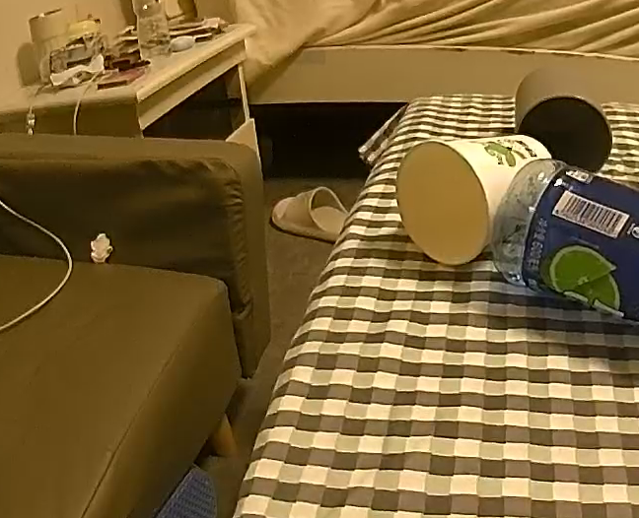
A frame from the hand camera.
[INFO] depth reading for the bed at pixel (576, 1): 1144 mm
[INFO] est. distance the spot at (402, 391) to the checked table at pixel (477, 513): 74 mm
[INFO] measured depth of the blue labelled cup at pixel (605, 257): 257 mm
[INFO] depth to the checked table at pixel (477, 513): 207 mm
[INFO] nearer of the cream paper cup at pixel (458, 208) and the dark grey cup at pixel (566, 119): the cream paper cup
